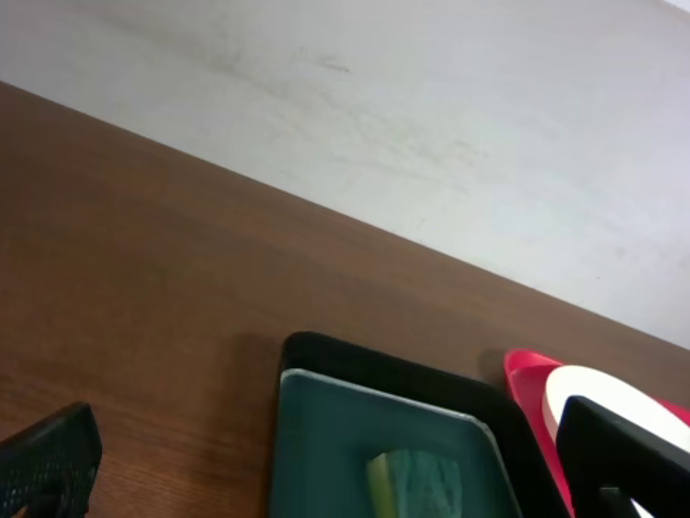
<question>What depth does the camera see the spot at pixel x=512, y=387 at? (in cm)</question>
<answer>42.0 cm.</answer>
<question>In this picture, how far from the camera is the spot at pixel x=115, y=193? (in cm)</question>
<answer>45.7 cm, roughly.</answer>
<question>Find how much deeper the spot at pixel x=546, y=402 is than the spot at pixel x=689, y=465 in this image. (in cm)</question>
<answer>Looks like 34.2 cm.</answer>
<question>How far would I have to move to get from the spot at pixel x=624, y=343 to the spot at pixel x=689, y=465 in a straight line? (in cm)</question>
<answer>Approximately 66.8 cm.</answer>
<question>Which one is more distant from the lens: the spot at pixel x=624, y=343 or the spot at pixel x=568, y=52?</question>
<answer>The spot at pixel x=624, y=343 is more distant.</answer>
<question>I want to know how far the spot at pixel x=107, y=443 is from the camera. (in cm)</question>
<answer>The spot at pixel x=107, y=443 sits about 24.6 cm away.</answer>
